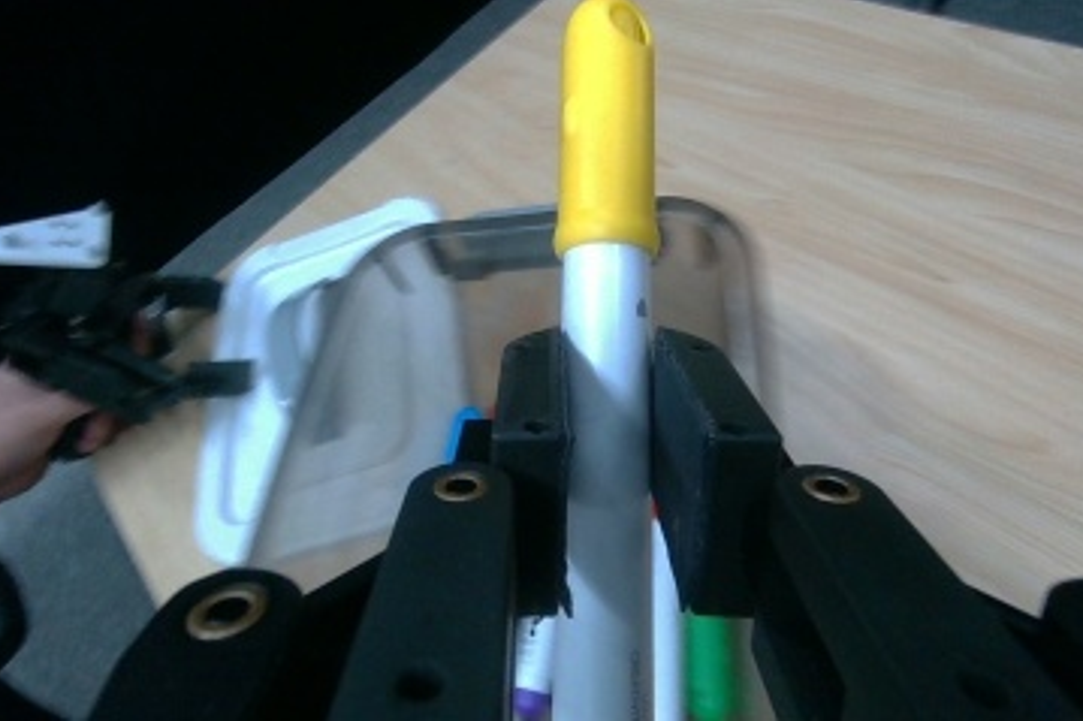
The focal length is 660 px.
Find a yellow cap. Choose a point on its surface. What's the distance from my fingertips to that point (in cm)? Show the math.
Where the fingertips would meet: at (593, 396), depth ≈ 11.2 cm
Yellow cap: at (604, 134), depth ≈ 10.9 cm
Ahead = object depth − fingertip depth = 10.9 − 11.2 = -0.3 cm
Right of the fingertips ≈ 0.2 cm
Down from the fingertips ≈ -4.4 cm
Total distance = √(ahead² + right² + down²) = √((-0.3)² + 0.2² + (-4.4)²) = 4.4 cm
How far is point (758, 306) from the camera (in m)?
0.21
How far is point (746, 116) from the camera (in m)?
0.43
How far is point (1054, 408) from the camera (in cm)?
28.9
